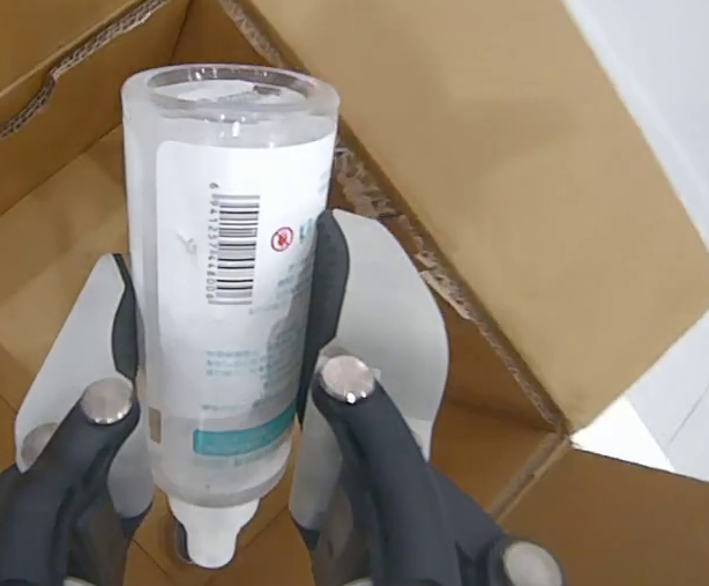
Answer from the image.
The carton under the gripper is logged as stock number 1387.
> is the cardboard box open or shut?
open
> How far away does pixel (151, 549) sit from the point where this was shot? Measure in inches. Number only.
14.9
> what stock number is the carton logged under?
The carton is logged as stock number 1387.
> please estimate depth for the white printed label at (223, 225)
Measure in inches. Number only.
3.9
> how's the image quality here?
It's well lit but a bit soft, so the small print isn't readable.
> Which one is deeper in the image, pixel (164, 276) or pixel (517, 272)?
pixel (517, 272)
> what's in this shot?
A two-jaw gripper holds a clear bottle with a white label, nozzle end down, over an open cardboard box.
